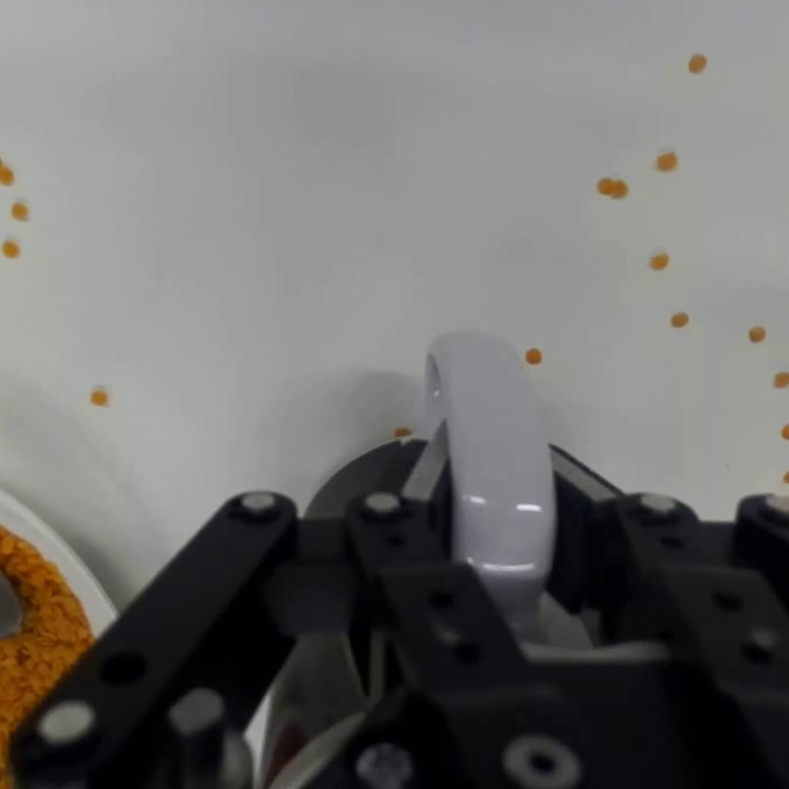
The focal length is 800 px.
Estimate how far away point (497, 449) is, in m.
0.142
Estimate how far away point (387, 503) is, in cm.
12.2
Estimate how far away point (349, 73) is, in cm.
19.3
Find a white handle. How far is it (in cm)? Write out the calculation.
Position in the image: (482, 403)
Edge pixels: (452, 488), (550, 461)
Span in pixels = sqrt((550 - 452)**2 + (488 - 461)**2) = 102 px
Physical span ~ 1.8 cm
Distance = focal length * physical span / span in pixels = 800 * 1.8 / 102 = 14.1 cm
